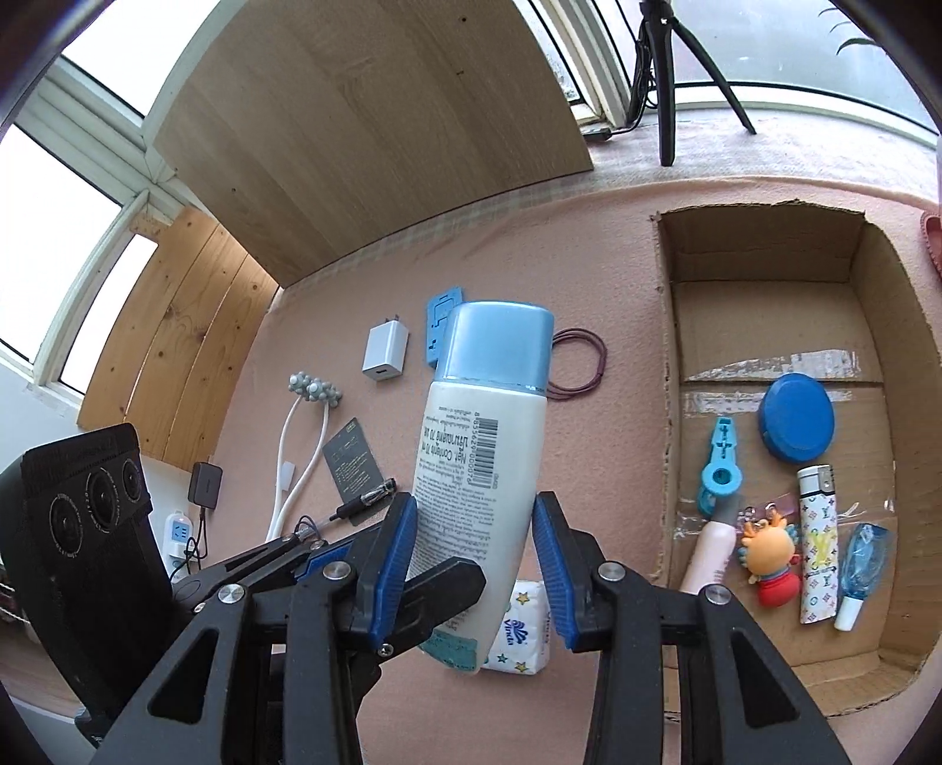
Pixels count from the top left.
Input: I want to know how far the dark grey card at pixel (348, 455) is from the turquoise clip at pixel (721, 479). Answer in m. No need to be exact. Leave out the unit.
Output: 0.29
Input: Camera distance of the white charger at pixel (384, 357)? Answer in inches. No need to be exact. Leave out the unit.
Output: 12
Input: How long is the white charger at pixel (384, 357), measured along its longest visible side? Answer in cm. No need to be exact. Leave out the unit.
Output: 5
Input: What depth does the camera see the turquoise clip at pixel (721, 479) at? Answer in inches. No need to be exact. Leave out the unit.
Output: 6
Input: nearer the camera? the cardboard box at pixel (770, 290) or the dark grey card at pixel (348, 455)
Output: cardboard box
